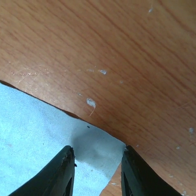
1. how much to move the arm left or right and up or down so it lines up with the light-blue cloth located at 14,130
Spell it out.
Two inches to the left and zero inches up
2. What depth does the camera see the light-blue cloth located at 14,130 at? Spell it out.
Four inches
